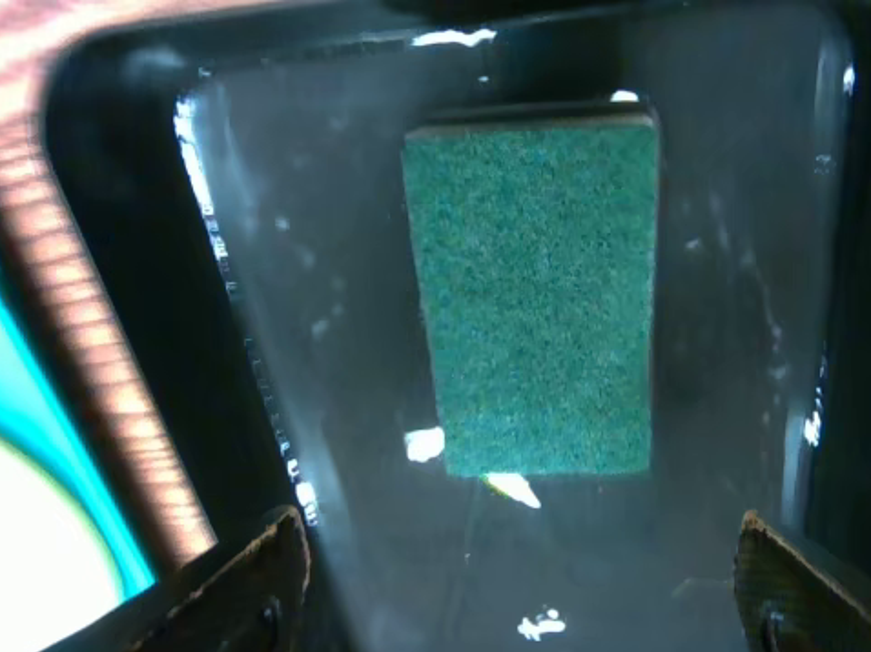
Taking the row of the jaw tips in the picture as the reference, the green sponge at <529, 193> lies above it.
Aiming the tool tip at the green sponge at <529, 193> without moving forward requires 0.2 centimetres to the right and 4.4 centimetres up.
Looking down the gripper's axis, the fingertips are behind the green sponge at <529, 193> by 5.6 centimetres.
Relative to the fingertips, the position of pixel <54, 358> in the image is higher.
